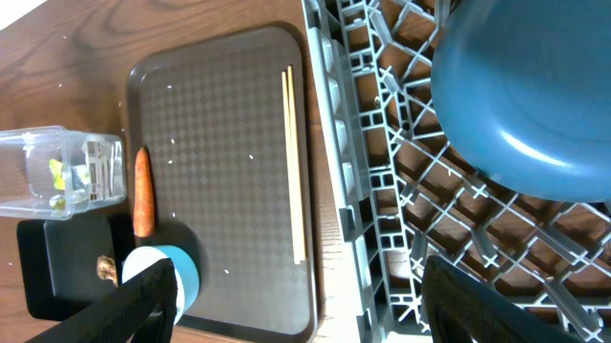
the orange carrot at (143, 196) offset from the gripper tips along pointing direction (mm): 337
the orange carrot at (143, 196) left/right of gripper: left
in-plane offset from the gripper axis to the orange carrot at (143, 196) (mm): left 244; down 161
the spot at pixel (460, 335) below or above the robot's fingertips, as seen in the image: below
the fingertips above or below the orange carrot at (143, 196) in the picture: below
